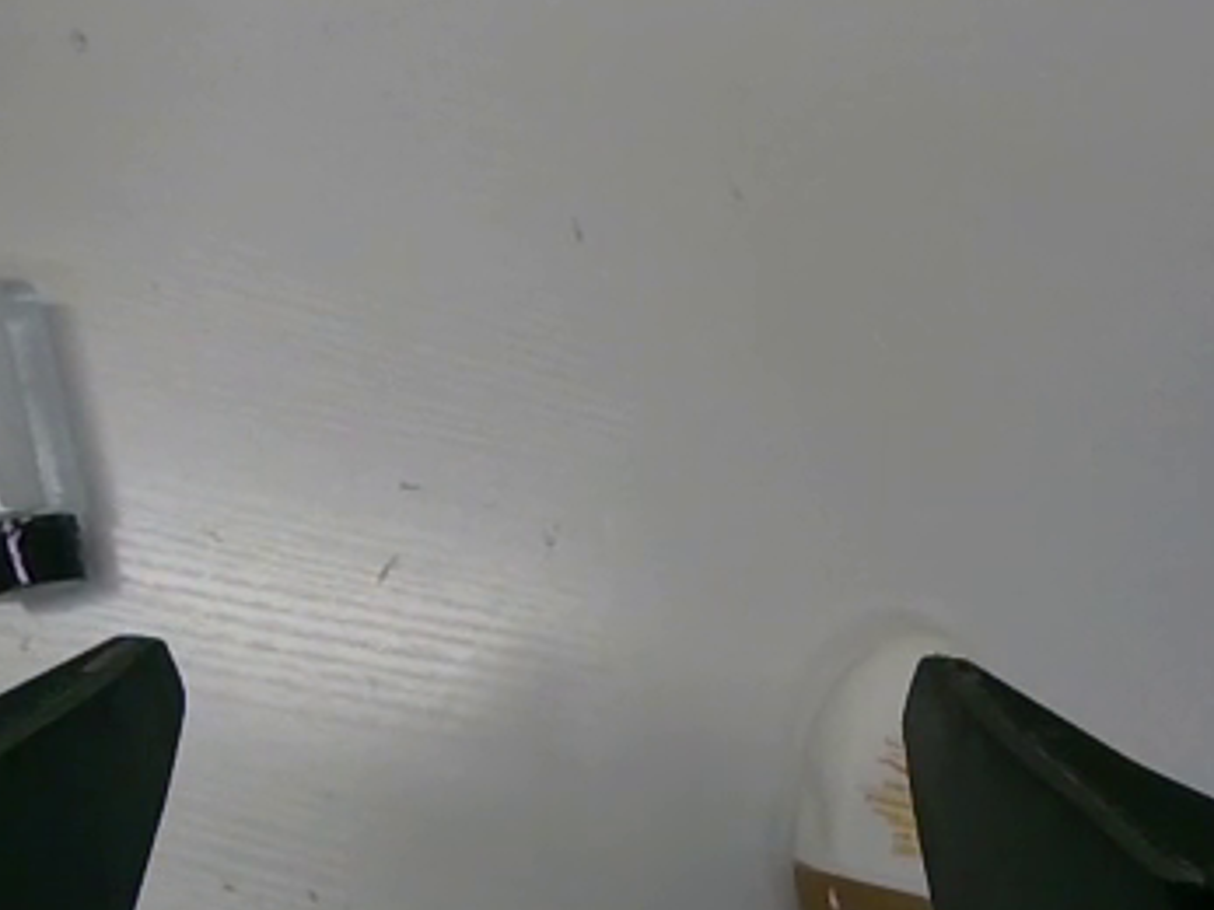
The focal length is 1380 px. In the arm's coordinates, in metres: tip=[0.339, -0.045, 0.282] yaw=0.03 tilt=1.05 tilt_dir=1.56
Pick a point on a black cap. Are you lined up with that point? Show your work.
Black cap: at (29, 558)
Going straight down, the gripper lands at: (499, 727)
Offset right in the picture ≈ -0.134 m
Offset up in the picture ≈ 0.045 m
Picture right, in the arm's axes = (cos(yaw), sin(yaw)) = (cos(0.03), sin(0.03)) = (1.000, 0.030)
Picture up, in the arm's axes = (-sin(yaw), cos(yaw)) = (-0.030, 1.000)
Move = offset right × picture right + offset up × picture up = -0.134 × (1.000, 0.030) + 0.045 × (-0.030, 1.000) = (-0.135, 0.041) m
Goal = tip + move = (0.339, -0.045) + (-0.135, 0.041) = (0.204, -0.004) m
Distance to move = √((-0.135)² + 0.041²) = 0.141 m
Lined up (within 0.02 m)? 0.141 ≥ 0.02, so no
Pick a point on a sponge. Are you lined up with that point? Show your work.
Sponge: at (869, 813)
Going straight down, the gripper lands at: (499, 727)
Offset right in the picture ≈ 0.105 m
Offset up in the picture ≈ -0.024 m
Picture right, in the arm's axes = (cos(yaw), sin(yaw)) = (cos(0.03), sin(0.03)) = (1.000, 0.030)
Picture up, in the arm's axes = (-sin(yaw), cos(yaw)) = (-0.030, 1.000)
Move = offset right × picture right + offset up × picture up = 0.105 × (1.000, 0.030) + (-0.024) × (-0.030, 1.000) = (0.106, -0.021) m
Goal = tip + move = (0.339, -0.045) + (0.106, -0.021) = (0.445, -0.066) m
Distance to move = √(0.106² + (-0.021)²) = 0.108 m
Lined up (within 0.02 m)? 0.108 ≥ 0.02, so no
